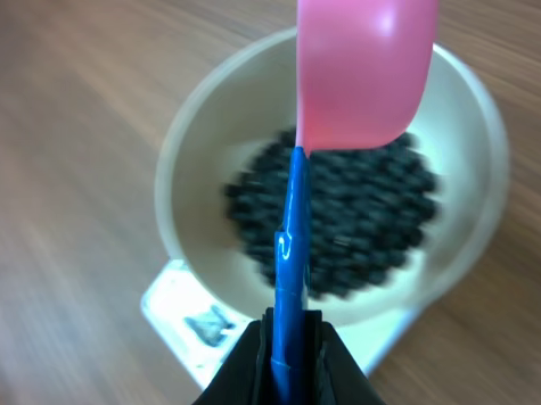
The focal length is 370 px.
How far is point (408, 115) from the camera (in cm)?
11.0
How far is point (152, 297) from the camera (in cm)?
27.8
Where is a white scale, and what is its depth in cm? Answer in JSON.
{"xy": [198, 325], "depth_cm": 25.8}
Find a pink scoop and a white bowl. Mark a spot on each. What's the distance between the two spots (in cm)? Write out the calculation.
Pink scoop: pixel (366, 39), depth ≈ 10.0 cm
White bowl: pixel (239, 107), depth ≈ 23.5 cm
Difference in the image plane ≈ 5.6 cm
Depth difference = 23.5 - 10.0 = 13.5 cm
Distance = √(difference in the image plane² + depth difference²) = √(5.6² + 13.5²) = 14.6 cm
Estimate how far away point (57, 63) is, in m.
0.449
